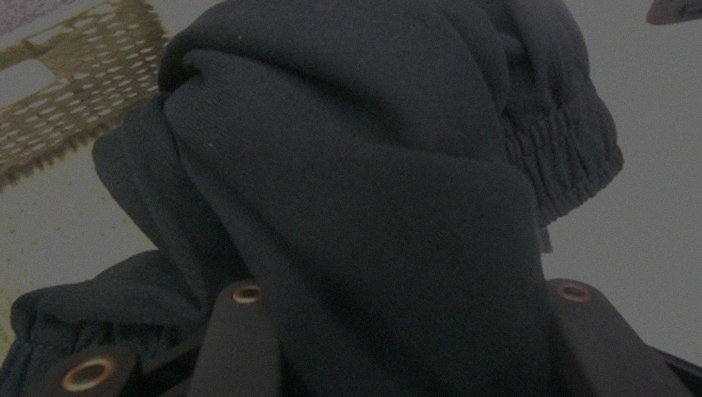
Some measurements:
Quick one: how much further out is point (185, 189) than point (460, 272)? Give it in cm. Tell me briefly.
Around 2.3 cm, I think.
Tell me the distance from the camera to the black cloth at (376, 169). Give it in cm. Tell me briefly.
6.9 cm.
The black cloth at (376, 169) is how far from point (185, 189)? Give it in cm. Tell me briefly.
Just about 4.6 cm.
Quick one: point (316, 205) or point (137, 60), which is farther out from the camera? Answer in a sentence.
Point (137, 60) is the more distant one.
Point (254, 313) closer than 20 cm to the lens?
yes
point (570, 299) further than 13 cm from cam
no
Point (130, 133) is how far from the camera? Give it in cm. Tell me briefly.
9.1 cm.
